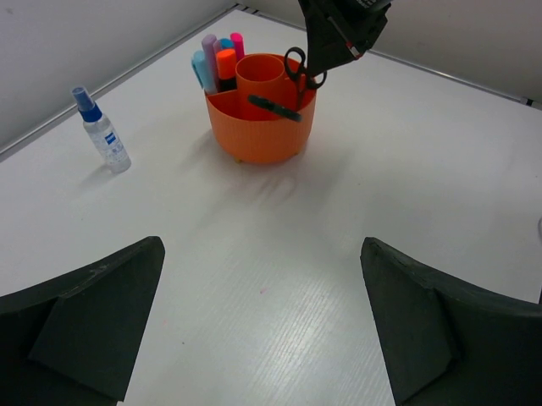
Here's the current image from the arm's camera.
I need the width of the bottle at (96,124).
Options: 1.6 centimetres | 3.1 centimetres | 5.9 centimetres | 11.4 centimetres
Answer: 3.1 centimetres
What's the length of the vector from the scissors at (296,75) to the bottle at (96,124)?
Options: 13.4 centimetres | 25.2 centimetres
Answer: 25.2 centimetres
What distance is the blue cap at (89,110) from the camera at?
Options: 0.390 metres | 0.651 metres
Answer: 0.390 metres
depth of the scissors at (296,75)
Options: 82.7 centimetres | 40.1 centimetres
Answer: 40.1 centimetres
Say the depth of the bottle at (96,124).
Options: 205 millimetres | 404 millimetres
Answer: 404 millimetres
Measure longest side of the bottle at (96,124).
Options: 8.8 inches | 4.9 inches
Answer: 4.9 inches
